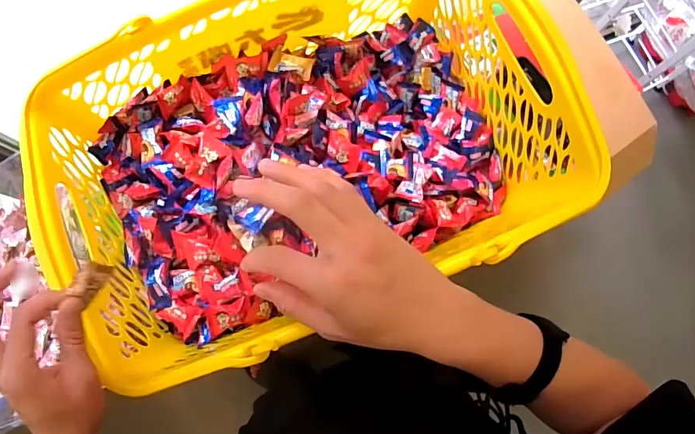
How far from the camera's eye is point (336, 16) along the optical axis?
0.49 meters

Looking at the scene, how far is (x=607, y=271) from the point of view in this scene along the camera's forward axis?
5.076 ft

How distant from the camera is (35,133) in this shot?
369 millimetres

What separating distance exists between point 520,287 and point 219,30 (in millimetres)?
1696

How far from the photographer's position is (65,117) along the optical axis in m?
0.41

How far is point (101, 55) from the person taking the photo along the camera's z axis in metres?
0.38

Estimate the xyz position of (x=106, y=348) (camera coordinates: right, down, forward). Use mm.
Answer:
(-196, 108, 348)

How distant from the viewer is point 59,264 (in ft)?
1.15

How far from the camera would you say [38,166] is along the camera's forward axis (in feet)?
1.19

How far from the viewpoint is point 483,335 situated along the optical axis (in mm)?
323

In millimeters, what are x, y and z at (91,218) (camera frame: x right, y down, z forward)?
(-246, -1, 419)

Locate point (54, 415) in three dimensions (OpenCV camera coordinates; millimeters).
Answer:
(-190, 130, 253)

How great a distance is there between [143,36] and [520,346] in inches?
16.06

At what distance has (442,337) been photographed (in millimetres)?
311
